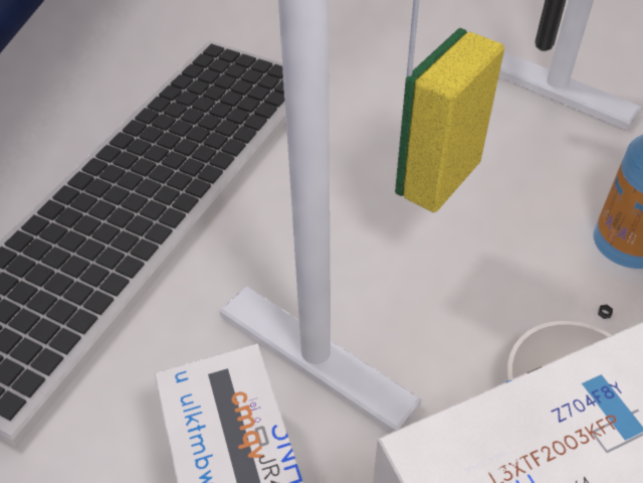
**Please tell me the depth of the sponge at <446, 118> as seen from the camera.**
Around 43 centimetres

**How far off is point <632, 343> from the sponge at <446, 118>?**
Around 19 centimetres

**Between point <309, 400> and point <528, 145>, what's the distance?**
Around 33 centimetres

